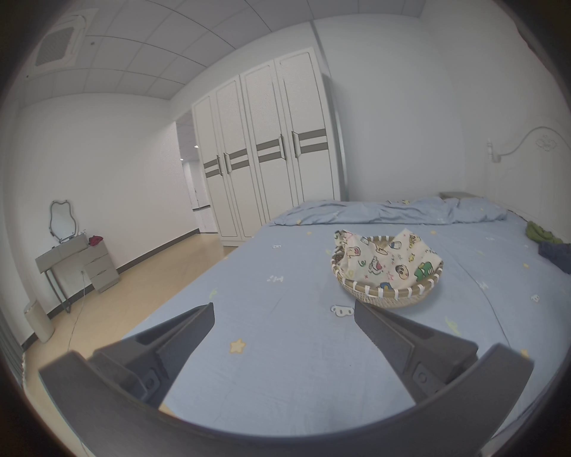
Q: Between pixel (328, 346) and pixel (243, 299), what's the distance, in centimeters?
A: ~25.1 cm
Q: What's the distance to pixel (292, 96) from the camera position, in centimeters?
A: 111.4 cm from the camera.
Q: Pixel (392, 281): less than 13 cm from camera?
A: No
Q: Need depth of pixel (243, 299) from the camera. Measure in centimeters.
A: Estimated at 39.2 cm.
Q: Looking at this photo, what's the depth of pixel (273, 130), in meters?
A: Somewhere near 1.292 m.
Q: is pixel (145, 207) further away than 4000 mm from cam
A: No
